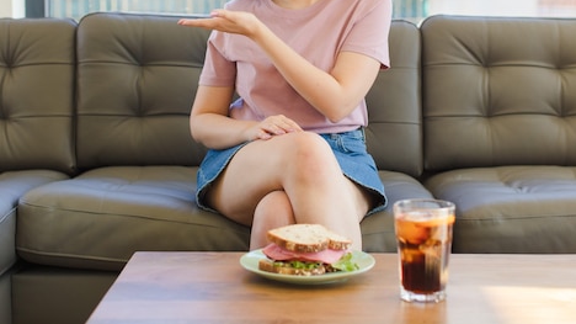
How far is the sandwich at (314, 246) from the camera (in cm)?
146.8
